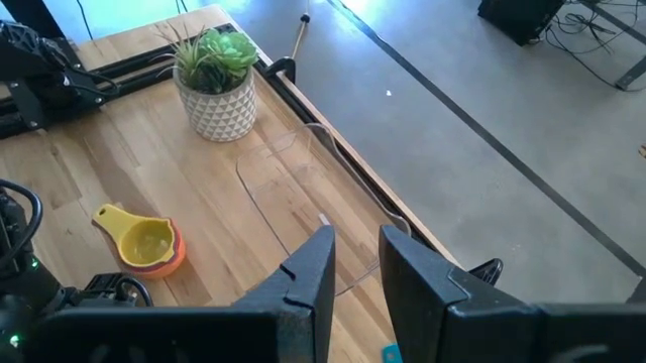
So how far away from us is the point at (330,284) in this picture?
8.4 cm

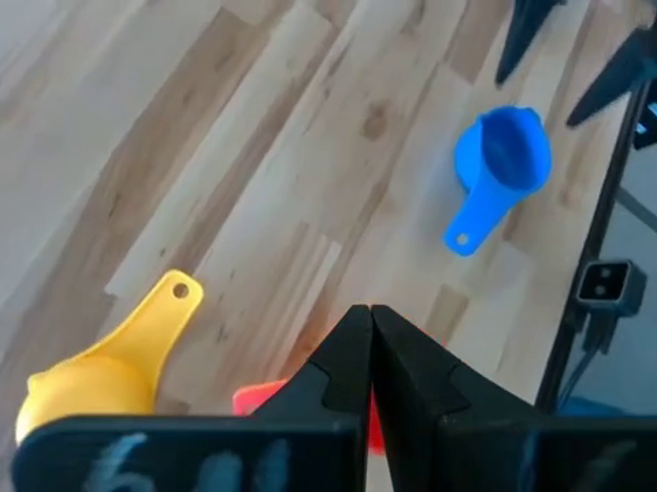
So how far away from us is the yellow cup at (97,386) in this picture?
24.9 cm

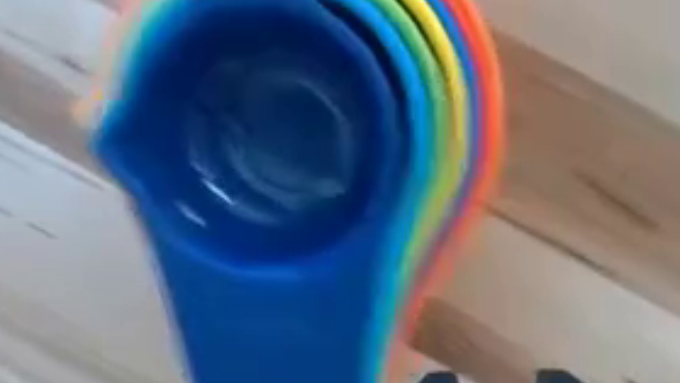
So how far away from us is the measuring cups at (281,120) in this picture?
16.3 cm

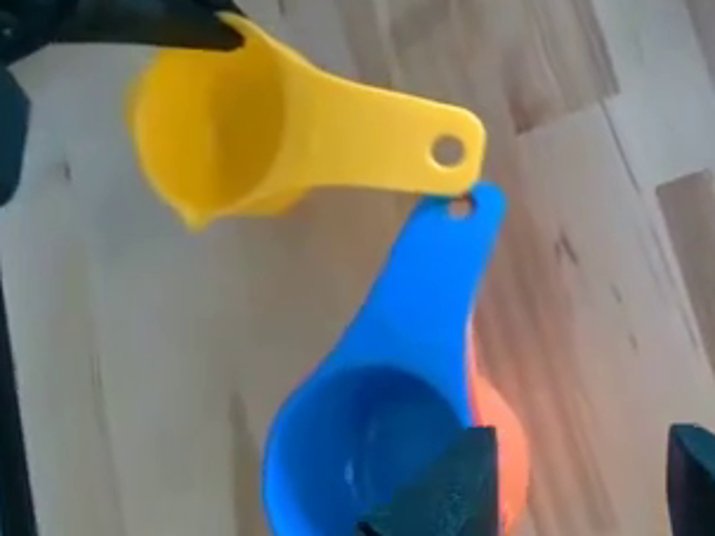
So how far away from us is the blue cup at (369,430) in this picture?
26.1 cm

